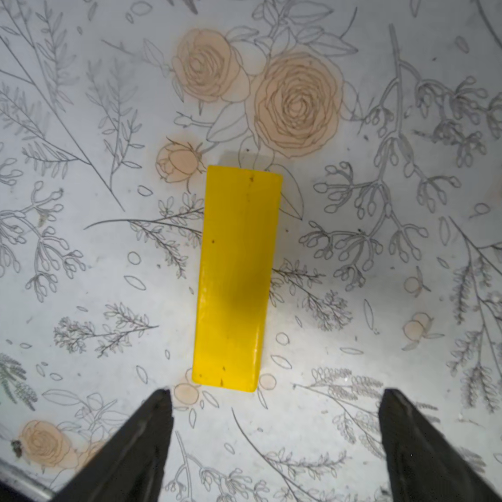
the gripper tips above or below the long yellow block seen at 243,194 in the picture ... below
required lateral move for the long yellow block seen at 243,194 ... left
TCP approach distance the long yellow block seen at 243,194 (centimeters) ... 5.1
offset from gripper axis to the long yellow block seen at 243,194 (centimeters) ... 1.4 to the left / 4.8 up
